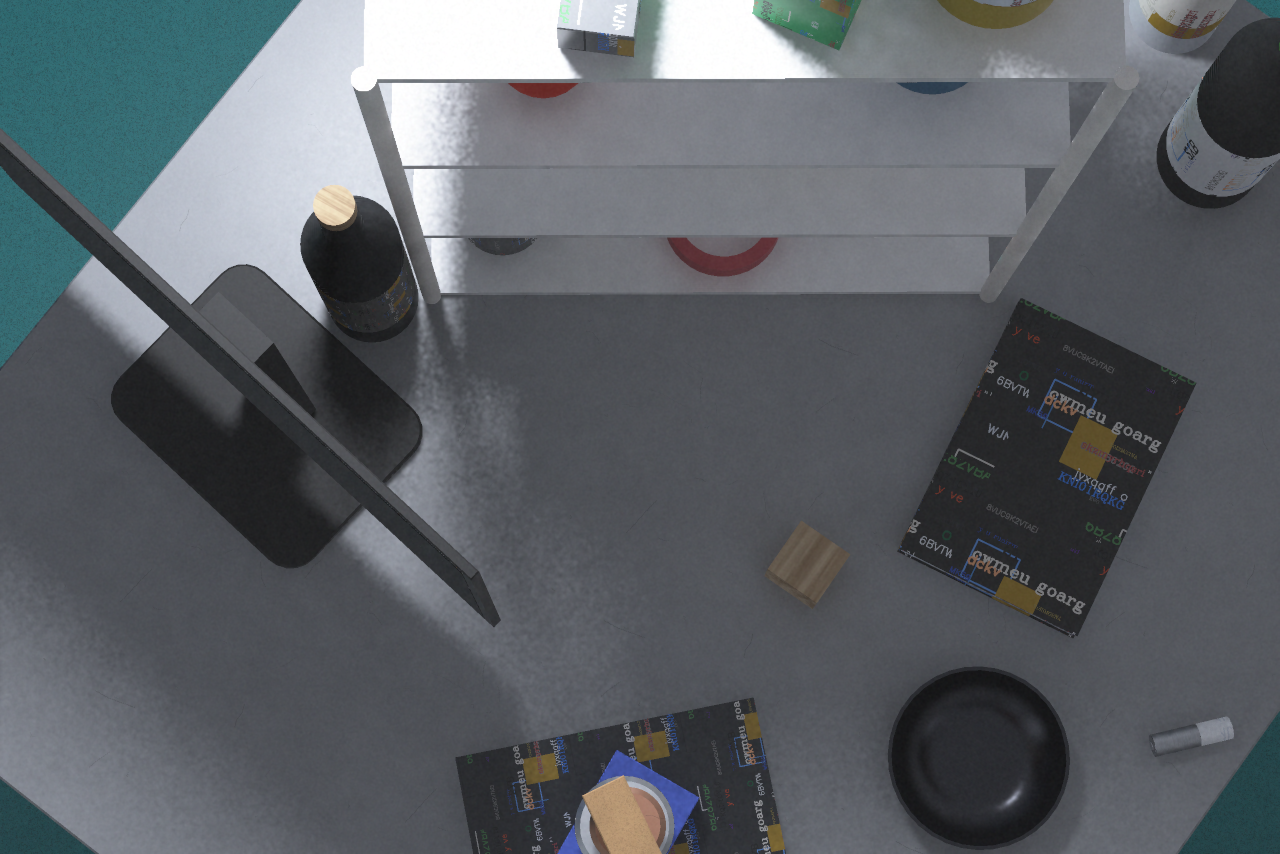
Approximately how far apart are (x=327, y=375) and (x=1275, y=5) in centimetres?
141.6

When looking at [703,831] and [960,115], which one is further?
[703,831]

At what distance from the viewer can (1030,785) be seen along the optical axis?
81.92 inches

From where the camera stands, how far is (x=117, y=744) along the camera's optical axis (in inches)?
82.25

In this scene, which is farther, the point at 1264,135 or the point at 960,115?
the point at 1264,135

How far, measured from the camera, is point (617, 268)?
215.1 centimetres

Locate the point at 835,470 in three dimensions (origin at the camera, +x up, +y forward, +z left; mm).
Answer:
(-36, 2133, -161)

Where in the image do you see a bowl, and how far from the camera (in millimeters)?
(978, 758), 2090 millimeters

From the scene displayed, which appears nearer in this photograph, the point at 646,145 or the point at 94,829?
the point at 646,145

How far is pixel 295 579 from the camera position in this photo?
211.3cm

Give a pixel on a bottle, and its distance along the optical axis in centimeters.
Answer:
[359,265], 193.9 centimeters

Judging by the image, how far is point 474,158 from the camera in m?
1.76

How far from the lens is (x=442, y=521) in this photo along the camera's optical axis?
83.57 inches

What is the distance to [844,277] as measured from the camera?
2.15 meters

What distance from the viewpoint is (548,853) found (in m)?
2.06

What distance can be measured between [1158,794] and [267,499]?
759mm

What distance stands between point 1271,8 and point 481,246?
1294 millimetres

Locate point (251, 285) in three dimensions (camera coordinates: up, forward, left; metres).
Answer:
(0.117, 2.145, 0.321)

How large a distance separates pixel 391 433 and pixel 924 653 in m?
0.47
